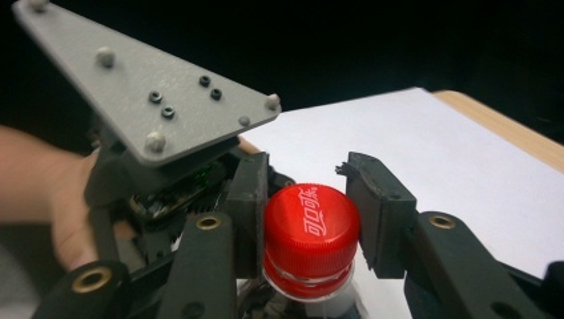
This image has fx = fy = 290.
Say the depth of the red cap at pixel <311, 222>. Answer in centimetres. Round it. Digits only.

8

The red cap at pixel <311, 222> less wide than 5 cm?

Yes.

